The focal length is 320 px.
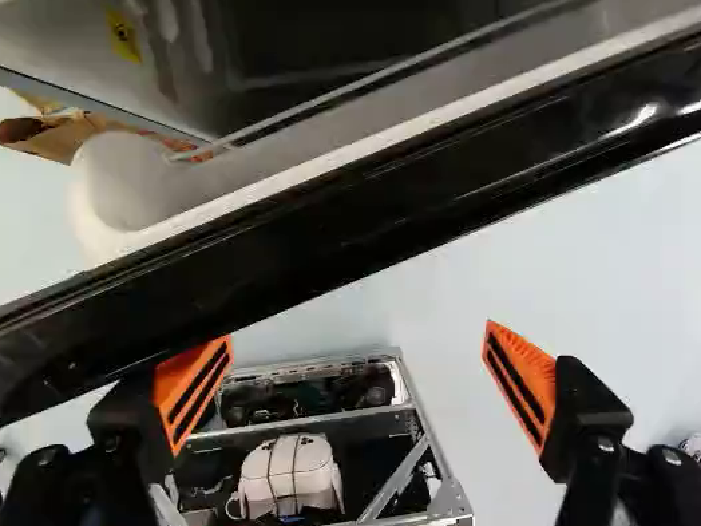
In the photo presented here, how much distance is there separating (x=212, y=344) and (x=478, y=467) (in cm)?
125.3

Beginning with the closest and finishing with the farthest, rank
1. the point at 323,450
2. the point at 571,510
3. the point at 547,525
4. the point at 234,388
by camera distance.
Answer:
the point at 571,510
the point at 323,450
the point at 234,388
the point at 547,525

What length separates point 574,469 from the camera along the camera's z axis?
97 mm

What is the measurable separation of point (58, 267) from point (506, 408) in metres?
1.423

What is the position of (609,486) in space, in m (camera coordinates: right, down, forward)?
(0.075, 0.065, 0.091)

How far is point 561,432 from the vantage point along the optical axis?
11.3 cm

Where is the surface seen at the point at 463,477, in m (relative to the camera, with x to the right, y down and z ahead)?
(0.391, 0.740, 1.100)

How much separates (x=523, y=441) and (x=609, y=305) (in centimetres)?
52.9

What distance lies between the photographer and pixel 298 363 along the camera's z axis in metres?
0.925

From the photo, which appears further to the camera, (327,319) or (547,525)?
(547,525)

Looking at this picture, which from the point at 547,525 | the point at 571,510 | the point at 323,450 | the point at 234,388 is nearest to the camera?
the point at 571,510

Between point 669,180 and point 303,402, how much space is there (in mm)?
1231

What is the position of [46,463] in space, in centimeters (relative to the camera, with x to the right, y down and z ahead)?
(-9.5, 6.3, 9.9)

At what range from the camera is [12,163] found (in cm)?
83.2

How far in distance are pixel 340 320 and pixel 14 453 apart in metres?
1.151

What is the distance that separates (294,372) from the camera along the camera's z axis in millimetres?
909

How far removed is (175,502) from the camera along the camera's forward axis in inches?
22.27

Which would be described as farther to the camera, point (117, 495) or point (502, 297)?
point (502, 297)

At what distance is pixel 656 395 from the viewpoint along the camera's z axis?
106.5 centimetres

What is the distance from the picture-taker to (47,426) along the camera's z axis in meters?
0.994

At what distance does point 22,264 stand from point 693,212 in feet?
6.436

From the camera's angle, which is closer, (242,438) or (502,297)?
(242,438)

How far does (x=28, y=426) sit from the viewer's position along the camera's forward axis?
1000 millimetres
